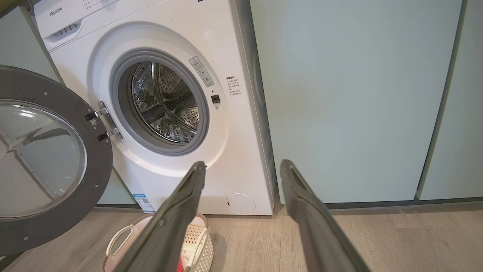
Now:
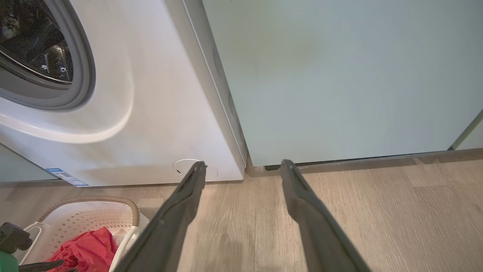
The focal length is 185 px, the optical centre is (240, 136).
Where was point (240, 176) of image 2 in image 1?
[270, 212]
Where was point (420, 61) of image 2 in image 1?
[368, 142]
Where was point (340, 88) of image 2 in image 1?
[329, 153]
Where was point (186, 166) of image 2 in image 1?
[235, 199]
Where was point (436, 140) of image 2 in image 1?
[401, 191]
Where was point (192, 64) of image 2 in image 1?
[257, 137]
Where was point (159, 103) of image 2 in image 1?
[234, 154]
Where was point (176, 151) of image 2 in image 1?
[232, 186]
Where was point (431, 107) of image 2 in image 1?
[386, 167]
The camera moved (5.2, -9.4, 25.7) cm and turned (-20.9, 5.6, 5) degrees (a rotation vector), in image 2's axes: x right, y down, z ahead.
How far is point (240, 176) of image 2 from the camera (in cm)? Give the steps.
In image 1: (270, 212)
Lens distortion: small
Corrected for the turn = (270, 212) rotated by (20.9, -5.6, -5) degrees = (253, 138)
Disparity in y = 138 - 176 = -38 px
Pixels from centre = 138 - 136 = 2 px
Depth = (focal length · move down - pixels from centre · move ahead) / disparity = (185 · (-9.4) - 2 · 25.7) / (-38) = (-1739 - 51.4) / (-38) = -1790.4 / (-38) = 47.1 cm
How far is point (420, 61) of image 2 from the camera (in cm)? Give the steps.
In image 1: (368, 142)
Lens distortion: too large to triangulate
Estimated depth ≈ 22.5 cm
